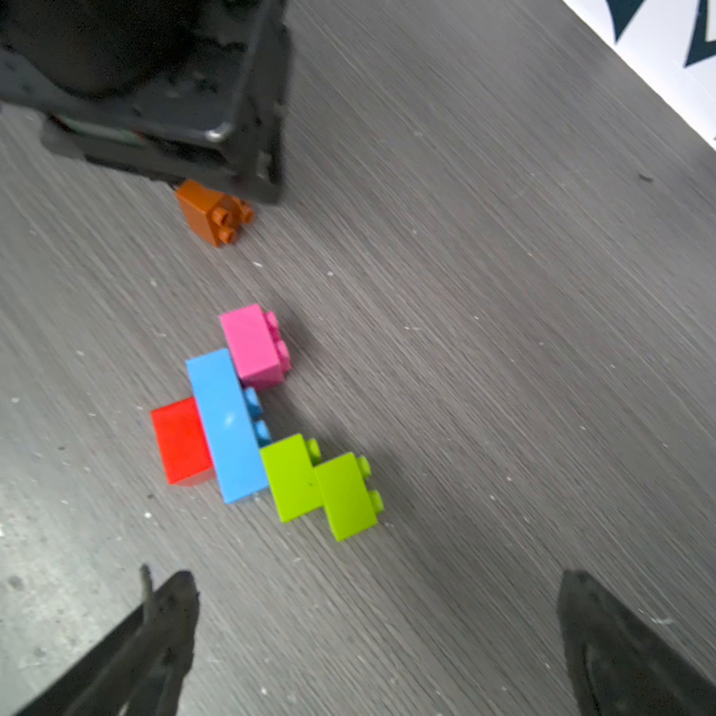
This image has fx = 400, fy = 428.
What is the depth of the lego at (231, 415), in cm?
16.9
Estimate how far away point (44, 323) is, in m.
0.210
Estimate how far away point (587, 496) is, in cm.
22.5
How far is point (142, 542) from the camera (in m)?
0.186
